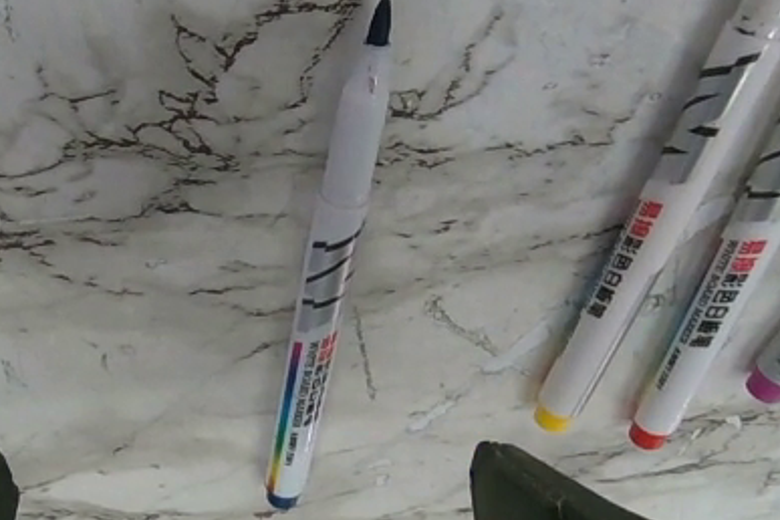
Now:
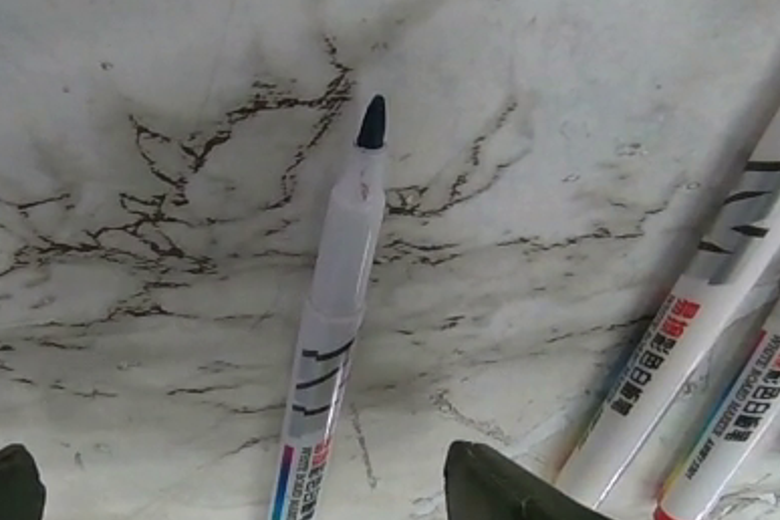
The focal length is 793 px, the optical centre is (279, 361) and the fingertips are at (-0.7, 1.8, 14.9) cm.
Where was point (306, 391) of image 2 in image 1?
[315, 284]
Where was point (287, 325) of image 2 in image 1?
[299, 225]
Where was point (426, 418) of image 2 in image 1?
[421, 325]
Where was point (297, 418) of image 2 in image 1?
[306, 312]
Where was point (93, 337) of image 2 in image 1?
[126, 233]
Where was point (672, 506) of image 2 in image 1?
[644, 419]
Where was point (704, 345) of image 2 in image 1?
[668, 247]
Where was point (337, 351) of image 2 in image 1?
[345, 241]
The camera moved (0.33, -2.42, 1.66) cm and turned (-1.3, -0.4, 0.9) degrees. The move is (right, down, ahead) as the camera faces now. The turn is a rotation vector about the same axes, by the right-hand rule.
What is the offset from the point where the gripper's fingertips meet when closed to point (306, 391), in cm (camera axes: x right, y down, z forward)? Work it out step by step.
In image 1: (315, 284)
Lens distortion: small
Corrected for the turn = (315, 284) rotated by (1.3, 0.4, -0.9) degrees = (319, 265)
Shift in y = 265 - 391 = -126 px
Pixels from centre = 265 - 361 = -96 px
Depth = (focal length · move down - pixels from centre · move ahead) / shift = (793 · (-2.42) - (-96) · 1.66) / (-126) = (-1919.06 - (-159.36)) / (-126) = -1759.7 / (-126) = 14.0 cm
Right of the camera = (x - centre x) · depth / focal length = (306 - 279) · 14.0 / 793 = 0.5 cm
Down from the camera = (y - centre y) · depth / focal length = (391 - 361) · 14.0 / 793 = 0.5 cm
Offset = (right, down, depth) - fingertips = (0.5, 0.5, 14.0) - (-0.7, 1.8, 14.9) = (1.2, -1.3, -0.9) cm
Between the fingers? maybe
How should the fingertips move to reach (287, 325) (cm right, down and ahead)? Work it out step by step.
In image 1: (299, 225)
Lens distortion: small
Corrected for the turn = (299, 225) rotated by (1.3, 0.4, -0.9) degrees = (302, 206)
Shift in y = 206 - 325 = -119 px
Pixels from centre = 206 - 361 = -155 px
Depth = (focal length · move down - pixels from centre · move ahead) / shift = (793 · (-2.42) - (-155) · 1.66) / (-119) = (-1919.06 - (-257.3)) / (-119) = -1661.76 / (-119) = 14.0 cm
Right of the camera = (x - centre x) · depth / focal length = (287 - 279) · 14.0 / 793 = 0.1 cm
Down from the camera = (y - centre y) · depth / focal length = (325 - 361) · 14.0 / 793 = -0.6 cm
Offset = (right, down, depth) - fingertips = (0.1, -0.6, 14.0) - (-0.7, 1.8, 14.9) = (0.8, -2.4, -0.9) cm
Between the fingers? no
